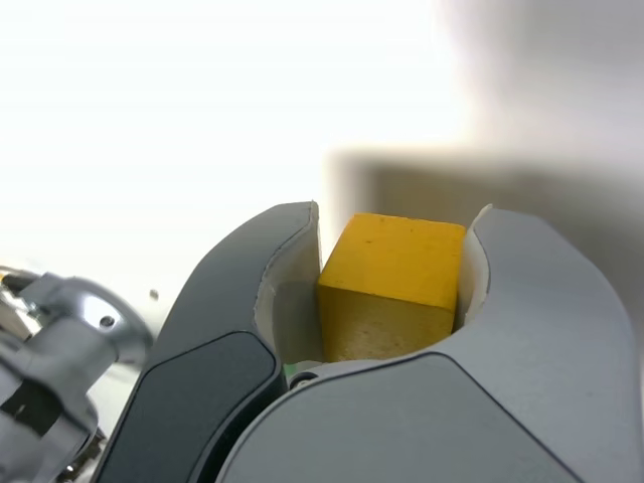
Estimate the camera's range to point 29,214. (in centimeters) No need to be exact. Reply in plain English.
The depth of point 29,214 is 31 cm.
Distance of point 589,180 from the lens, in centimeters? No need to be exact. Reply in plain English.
The distance from the camera to point 589,180 is 15 cm.
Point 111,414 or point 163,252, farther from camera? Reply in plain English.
Of point 111,414 and point 163,252, the one farther from the camera is point 111,414.
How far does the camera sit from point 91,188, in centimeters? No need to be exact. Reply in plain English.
The distance from the camera to point 91,188 is 26 cm.
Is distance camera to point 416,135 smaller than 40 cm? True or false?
true
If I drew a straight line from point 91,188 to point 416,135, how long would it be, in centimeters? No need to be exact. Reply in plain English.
The estimated distance from point 416,135 to point 91,188 is 22 cm.
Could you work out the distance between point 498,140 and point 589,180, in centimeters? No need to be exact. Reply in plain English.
The distance of point 498,140 from point 589,180 is about 4 cm.
